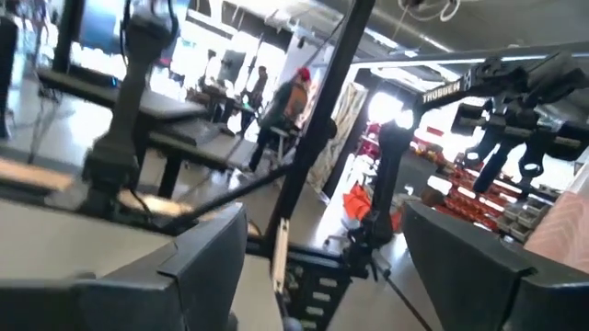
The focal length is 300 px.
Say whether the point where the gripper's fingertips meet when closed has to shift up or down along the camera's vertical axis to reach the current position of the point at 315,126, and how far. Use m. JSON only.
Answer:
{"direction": "up", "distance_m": 0.108}

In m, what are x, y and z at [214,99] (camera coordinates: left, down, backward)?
(0.945, -0.795, -3.440)

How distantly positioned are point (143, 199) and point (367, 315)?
6.576 feet

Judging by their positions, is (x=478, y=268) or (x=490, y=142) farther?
(x=490, y=142)

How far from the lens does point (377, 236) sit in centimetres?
74.0

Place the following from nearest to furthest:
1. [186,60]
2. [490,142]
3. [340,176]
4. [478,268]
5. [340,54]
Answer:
1. [478,268]
2. [490,142]
3. [340,54]
4. [186,60]
5. [340,176]

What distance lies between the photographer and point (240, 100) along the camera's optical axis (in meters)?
3.53

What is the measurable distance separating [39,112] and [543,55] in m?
5.02

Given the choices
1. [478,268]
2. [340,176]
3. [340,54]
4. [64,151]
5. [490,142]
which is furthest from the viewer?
[340,176]

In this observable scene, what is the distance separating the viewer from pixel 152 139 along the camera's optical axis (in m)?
1.06

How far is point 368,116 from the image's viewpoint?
4256mm

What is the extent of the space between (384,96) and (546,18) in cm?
199.0

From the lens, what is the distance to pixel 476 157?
1.654 feet

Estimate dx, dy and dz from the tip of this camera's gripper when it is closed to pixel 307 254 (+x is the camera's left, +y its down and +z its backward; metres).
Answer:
(-0.018, 0.197, -0.641)

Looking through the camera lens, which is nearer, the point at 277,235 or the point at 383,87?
the point at 277,235

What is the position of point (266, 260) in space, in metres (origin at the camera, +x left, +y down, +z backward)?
(0.071, 0.215, -0.695)

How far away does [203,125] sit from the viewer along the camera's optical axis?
1.47 meters

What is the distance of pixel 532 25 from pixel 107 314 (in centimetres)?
408.9

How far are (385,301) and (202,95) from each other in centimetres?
283.4

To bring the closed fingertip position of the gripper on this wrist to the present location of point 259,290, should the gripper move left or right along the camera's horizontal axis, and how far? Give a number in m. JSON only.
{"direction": "left", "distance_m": 0.084}

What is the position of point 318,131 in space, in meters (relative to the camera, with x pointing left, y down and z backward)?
(-0.047, -0.078, -0.633)

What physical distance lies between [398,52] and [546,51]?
2034mm

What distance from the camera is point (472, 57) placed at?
2.82m

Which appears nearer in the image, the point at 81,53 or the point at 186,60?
the point at 81,53

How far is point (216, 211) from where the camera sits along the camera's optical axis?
629mm

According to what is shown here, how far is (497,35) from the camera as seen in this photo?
3343mm

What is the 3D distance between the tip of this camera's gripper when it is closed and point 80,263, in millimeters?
527
